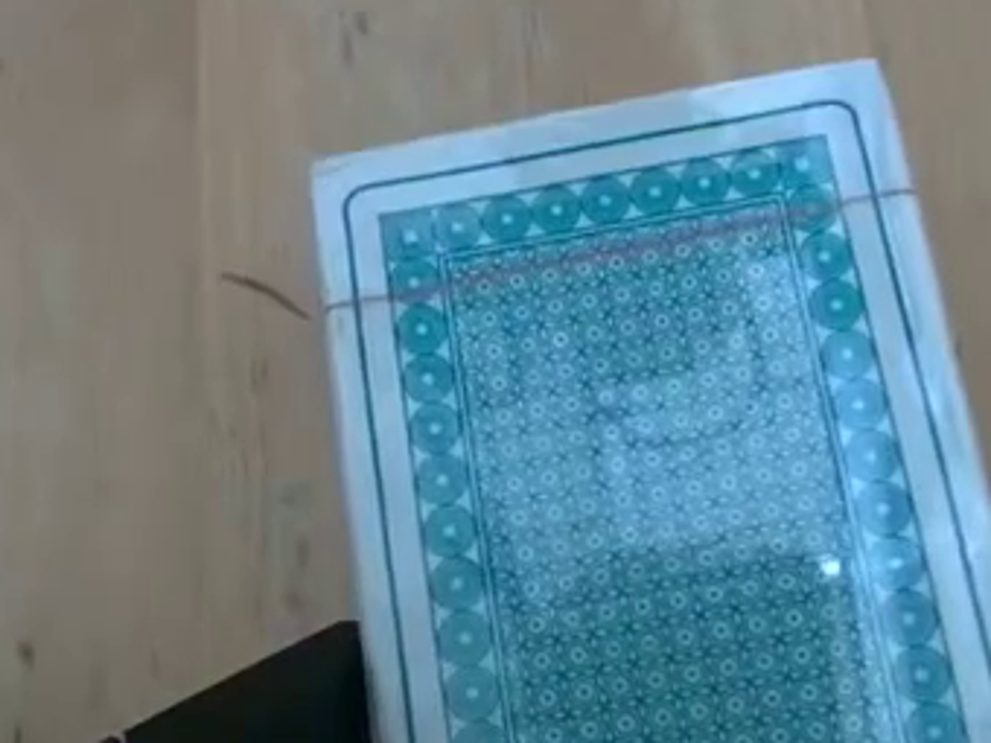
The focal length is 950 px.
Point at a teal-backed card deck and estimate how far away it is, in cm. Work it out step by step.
Pixel: (680, 520)
Endpoints: (356, 586), (983, 478)
Apparent size = √((983 − 356)² + (586 − 478)²) = 636 px
Physical size ≈ 6.5 cm
Distance = focal length × physical size / apparent size = 950 × 6.5 / 636 = 9.7 cm
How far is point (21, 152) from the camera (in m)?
0.13
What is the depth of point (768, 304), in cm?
10.0
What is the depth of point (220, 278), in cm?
12.4
